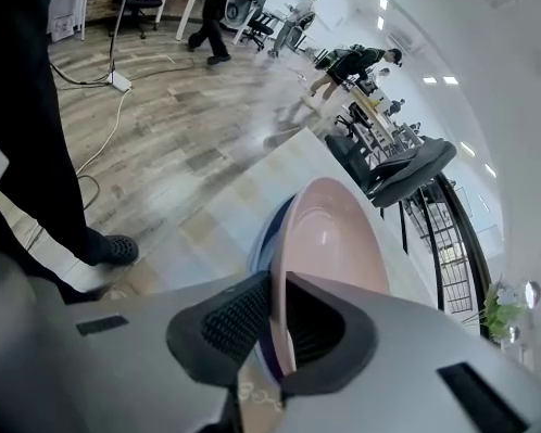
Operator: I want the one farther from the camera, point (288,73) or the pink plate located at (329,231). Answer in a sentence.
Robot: Seen from the camera, of point (288,73) and the pink plate located at (329,231) the further one is point (288,73).
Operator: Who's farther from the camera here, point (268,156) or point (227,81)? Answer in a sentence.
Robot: Of point (268,156) and point (227,81), the one with the larger depth is point (227,81).
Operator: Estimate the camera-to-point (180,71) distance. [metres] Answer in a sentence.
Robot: In camera coordinates, point (180,71) has a depth of 1.13 m.
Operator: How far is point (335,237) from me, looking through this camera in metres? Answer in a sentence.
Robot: From where the picture was taken, point (335,237) is about 0.19 m away.
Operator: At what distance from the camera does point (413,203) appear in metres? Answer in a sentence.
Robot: The estimated depth of point (413,203) from the camera is 3.06 m.
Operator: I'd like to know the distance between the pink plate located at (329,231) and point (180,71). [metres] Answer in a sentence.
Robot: The real-world distance between the pink plate located at (329,231) and point (180,71) is approximately 1.96 m.
